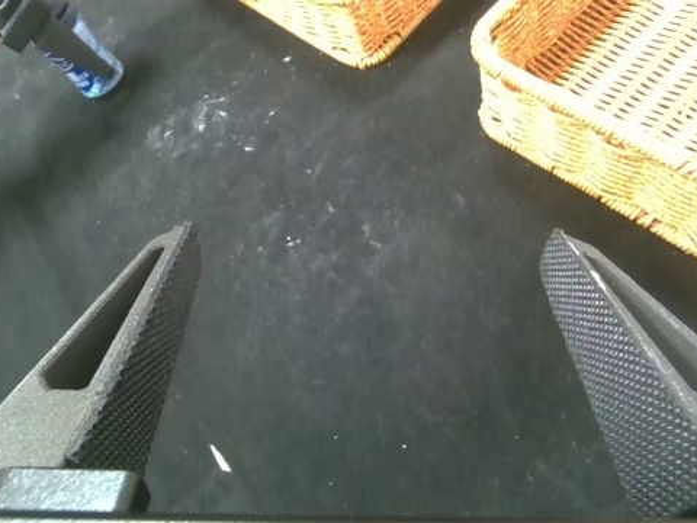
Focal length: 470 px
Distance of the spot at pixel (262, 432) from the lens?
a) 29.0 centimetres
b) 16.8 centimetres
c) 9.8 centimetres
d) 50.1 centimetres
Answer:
a
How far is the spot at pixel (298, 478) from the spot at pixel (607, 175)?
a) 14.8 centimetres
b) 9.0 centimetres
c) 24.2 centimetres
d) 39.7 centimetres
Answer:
c
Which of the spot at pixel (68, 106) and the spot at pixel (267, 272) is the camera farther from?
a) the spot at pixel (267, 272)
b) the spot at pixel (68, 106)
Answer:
b
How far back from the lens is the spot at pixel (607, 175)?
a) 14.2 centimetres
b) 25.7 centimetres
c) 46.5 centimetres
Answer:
b
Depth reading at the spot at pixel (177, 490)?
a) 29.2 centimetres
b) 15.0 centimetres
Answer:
a
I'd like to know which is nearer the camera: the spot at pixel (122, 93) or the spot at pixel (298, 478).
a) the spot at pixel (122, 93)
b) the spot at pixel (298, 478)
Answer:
b
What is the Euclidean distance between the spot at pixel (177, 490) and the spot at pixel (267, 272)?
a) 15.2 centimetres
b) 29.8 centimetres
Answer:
a
